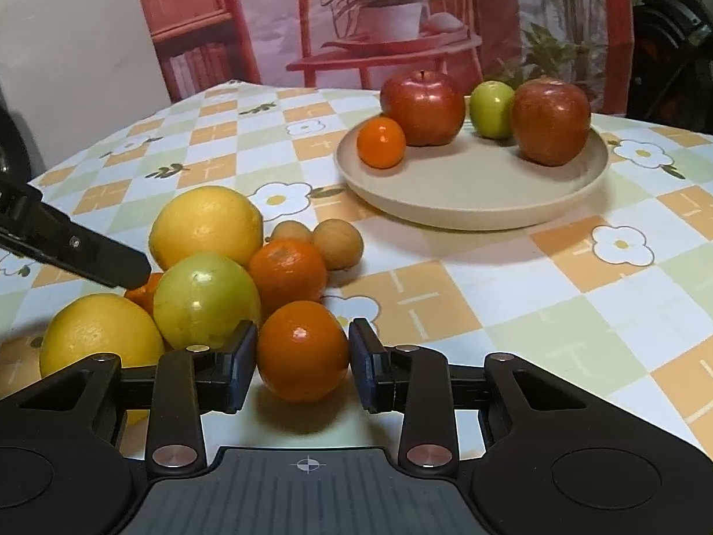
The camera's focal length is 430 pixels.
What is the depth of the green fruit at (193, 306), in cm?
17.6
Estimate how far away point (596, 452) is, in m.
0.048
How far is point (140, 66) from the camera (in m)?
1.145
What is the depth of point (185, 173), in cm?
39.7
